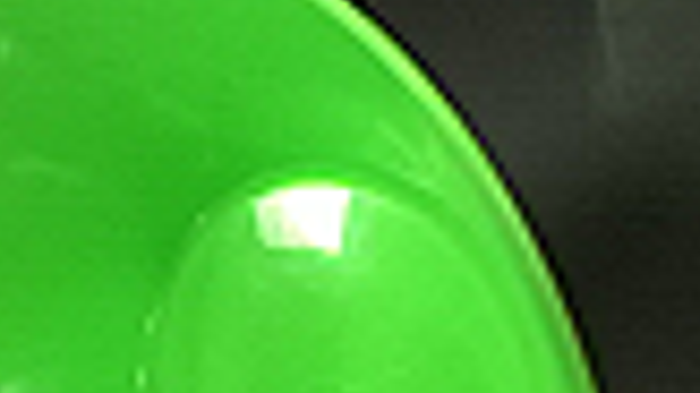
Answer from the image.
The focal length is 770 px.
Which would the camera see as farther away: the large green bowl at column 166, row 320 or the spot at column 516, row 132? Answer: spot at column 516, row 132
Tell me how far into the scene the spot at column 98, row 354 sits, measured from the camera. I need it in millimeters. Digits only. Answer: 183
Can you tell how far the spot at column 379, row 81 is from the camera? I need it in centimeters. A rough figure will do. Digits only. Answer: 13
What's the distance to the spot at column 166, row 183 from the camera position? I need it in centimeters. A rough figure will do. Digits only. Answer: 18
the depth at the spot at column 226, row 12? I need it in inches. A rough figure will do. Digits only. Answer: 5
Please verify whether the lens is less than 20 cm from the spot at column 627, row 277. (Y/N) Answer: N
